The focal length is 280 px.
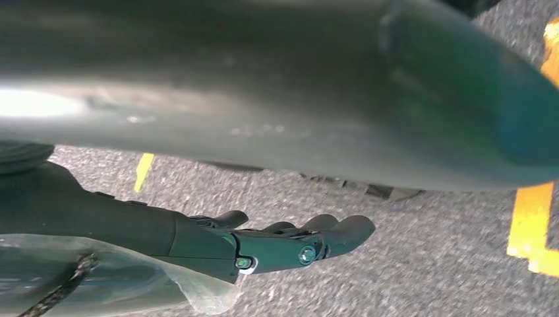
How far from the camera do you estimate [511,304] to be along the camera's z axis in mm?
296

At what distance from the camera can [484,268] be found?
0.314 m

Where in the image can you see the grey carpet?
(409, 258)

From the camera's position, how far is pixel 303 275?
35.2 centimetres
